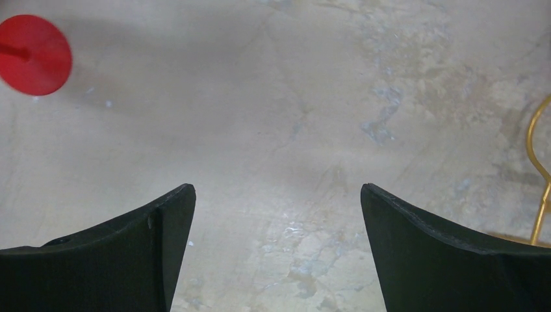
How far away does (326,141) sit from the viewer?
0.943 feet

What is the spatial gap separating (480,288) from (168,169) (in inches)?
10.96

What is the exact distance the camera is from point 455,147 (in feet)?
0.95

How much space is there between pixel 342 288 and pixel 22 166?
36.2 centimetres

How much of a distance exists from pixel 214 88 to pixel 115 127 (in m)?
0.11

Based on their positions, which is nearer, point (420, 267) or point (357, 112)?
point (420, 267)

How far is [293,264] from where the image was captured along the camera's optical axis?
0.31 m

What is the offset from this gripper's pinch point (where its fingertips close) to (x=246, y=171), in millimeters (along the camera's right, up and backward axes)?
(-34, 4, -141)

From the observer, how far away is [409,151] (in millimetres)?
290

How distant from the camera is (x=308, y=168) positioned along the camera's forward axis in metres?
0.29

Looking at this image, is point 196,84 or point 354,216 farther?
point 354,216

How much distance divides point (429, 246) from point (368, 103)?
0.724 feet

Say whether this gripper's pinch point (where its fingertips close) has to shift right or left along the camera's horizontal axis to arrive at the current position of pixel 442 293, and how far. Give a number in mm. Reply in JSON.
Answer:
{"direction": "right", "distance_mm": 46}

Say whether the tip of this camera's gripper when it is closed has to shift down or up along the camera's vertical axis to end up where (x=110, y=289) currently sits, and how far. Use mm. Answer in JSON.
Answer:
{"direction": "down", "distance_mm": 20}

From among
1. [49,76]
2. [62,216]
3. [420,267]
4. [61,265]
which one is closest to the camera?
[61,265]

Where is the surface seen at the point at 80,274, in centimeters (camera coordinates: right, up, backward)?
(-4.6, -2.6, -6.5)

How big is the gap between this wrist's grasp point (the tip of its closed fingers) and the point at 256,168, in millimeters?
143

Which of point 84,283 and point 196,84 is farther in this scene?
point 196,84

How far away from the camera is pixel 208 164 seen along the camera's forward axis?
0.29 metres

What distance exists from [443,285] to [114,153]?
303mm

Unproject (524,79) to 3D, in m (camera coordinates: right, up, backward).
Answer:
(0.245, 0.082, -0.281)

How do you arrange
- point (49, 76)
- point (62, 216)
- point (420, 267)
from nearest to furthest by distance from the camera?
1. point (420, 267)
2. point (49, 76)
3. point (62, 216)

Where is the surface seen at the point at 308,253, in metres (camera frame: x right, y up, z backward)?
(0.030, -0.101, -0.306)

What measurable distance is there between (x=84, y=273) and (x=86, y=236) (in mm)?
17

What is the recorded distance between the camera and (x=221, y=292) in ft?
1.02

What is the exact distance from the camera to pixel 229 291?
0.31 m

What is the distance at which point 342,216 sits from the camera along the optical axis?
0.30 m
